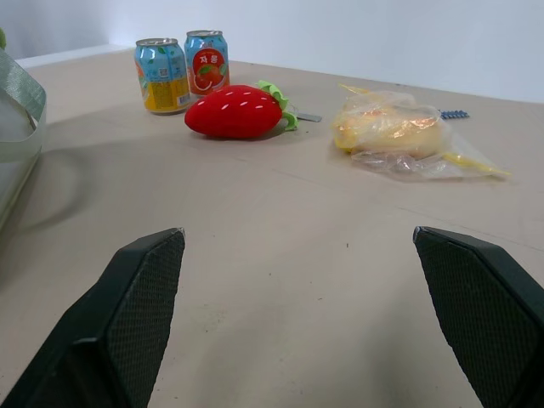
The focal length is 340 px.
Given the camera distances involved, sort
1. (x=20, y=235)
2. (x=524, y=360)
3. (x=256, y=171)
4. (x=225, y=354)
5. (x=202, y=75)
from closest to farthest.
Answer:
(x=524, y=360), (x=225, y=354), (x=20, y=235), (x=256, y=171), (x=202, y=75)

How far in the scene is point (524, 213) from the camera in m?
0.251

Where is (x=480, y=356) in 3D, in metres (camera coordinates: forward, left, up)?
(0.071, -0.045, -0.033)

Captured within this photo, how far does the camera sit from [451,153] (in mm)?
317

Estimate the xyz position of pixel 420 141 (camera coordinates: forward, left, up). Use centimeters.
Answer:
(31.1, -14.1, 5.8)

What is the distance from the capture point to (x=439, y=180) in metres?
0.294

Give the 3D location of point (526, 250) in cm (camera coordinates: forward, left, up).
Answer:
(21.8, -16.9, -3.1)

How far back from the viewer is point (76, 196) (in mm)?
284

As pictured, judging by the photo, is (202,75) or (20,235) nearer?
(20,235)

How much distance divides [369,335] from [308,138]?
0.259 metres

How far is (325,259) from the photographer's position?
21.4 cm

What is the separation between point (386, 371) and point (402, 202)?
6.13 inches

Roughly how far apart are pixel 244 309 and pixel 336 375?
0.058m

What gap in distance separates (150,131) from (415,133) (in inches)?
11.78

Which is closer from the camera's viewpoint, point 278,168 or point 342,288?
point 342,288

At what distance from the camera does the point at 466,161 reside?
12.11 inches

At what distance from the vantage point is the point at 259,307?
183mm

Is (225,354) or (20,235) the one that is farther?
(20,235)

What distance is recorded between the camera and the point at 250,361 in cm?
15.6

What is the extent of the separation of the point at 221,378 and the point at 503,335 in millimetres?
119

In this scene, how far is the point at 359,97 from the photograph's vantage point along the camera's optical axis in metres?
0.343

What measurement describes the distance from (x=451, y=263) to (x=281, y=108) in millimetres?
336

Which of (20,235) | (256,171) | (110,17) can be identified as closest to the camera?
(20,235)
